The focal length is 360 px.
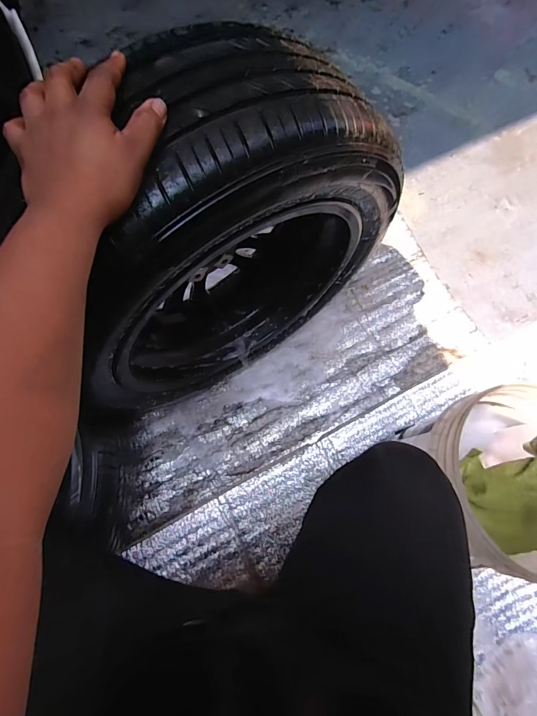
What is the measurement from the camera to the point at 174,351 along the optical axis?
769 mm

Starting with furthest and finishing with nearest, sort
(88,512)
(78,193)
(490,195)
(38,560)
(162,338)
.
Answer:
(490,195) → (162,338) → (88,512) → (78,193) → (38,560)

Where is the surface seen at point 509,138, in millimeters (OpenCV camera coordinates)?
(938, -855, 1395)

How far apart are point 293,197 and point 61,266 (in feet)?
0.831

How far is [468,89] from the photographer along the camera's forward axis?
1494 mm

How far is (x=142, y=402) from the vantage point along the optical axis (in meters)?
0.696

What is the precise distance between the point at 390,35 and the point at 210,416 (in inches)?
71.97

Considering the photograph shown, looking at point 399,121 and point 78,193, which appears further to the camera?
point 399,121

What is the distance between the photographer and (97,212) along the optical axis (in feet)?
0.933

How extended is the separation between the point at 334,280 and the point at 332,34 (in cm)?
151.4

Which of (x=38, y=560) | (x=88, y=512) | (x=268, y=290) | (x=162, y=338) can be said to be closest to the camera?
(x=38, y=560)

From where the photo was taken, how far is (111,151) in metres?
0.285

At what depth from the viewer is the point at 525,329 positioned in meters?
1.082

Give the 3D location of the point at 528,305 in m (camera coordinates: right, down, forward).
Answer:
(0.814, -0.164, 1.120)

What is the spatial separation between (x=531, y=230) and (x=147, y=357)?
1.340 meters

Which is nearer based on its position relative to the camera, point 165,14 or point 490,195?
point 490,195

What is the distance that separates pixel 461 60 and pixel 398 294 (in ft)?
4.177

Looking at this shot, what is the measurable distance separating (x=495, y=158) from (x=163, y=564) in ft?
5.634

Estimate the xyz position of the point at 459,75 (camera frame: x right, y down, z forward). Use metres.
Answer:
(0.809, -1.195, 1.516)

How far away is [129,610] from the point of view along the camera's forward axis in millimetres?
400

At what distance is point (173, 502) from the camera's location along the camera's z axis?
827 mm

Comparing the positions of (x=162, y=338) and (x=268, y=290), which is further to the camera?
(x=268, y=290)

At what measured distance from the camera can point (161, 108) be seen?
1.032 ft
